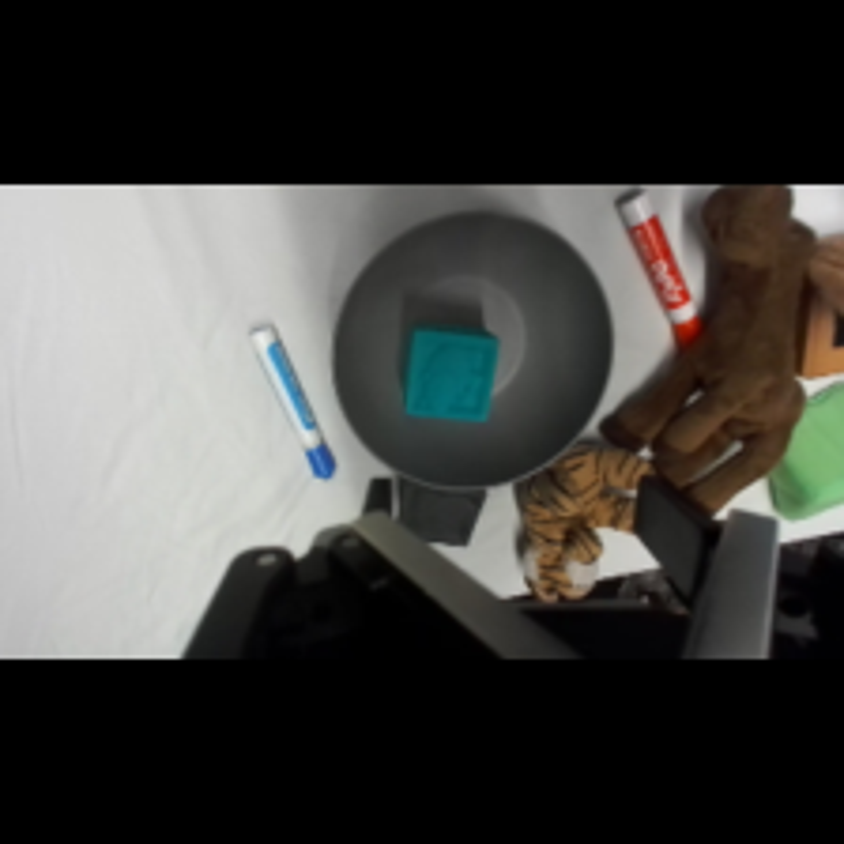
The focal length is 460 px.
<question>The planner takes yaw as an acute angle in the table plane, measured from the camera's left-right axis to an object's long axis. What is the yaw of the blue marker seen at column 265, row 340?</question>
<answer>72°.</answer>
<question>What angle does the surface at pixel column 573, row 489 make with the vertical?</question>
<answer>68°.</answer>
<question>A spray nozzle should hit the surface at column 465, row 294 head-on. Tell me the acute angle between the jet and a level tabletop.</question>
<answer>88°.</answer>
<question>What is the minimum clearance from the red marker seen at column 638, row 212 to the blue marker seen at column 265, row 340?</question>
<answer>0.24 m.</answer>
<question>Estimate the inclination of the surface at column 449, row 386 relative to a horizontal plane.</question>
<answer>5°.</answer>
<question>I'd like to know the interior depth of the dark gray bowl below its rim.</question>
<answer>0.05 m.</answer>
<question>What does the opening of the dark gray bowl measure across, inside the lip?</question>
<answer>0.17 m.</answer>
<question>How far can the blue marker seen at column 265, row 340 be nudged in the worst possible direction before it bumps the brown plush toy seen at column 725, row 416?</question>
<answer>0.21 m.</answer>
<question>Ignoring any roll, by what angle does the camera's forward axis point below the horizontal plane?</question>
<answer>70°.</answer>
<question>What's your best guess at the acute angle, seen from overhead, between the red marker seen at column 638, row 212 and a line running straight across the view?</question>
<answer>56°.</answer>
